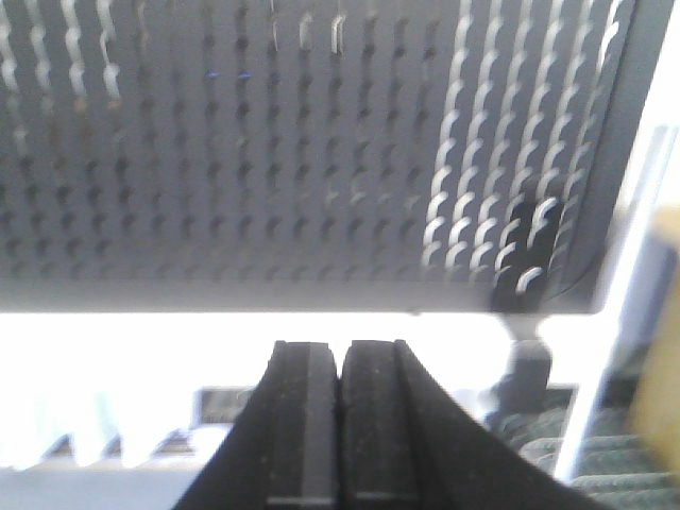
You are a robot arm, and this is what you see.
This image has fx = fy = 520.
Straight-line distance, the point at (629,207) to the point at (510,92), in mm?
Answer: About 106 mm, straight-line.
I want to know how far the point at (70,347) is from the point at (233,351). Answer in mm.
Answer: They're about 100 mm apart.
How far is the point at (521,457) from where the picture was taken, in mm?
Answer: It's about 72 mm away.
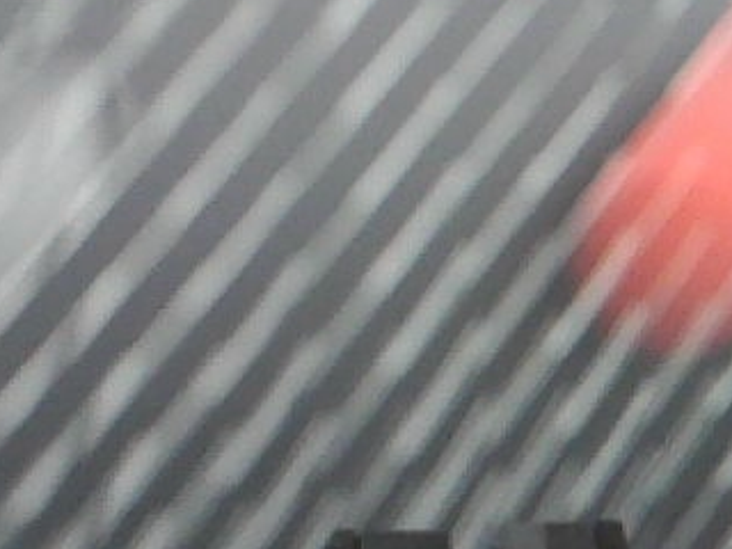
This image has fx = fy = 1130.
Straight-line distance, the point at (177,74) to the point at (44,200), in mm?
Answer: About 31 mm, straight-line.
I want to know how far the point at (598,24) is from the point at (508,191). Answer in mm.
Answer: They're about 38 mm apart.
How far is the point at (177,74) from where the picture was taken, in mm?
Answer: It's about 199 mm away.
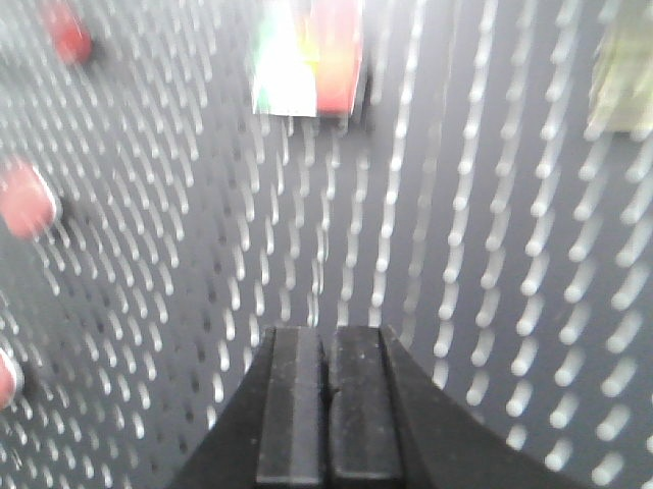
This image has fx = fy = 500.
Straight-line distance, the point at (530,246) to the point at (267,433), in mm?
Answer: About 158 mm, straight-line.
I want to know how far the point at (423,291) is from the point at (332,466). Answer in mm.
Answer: They're about 154 mm apart.
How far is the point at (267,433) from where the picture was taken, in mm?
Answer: It's about 75 mm away.
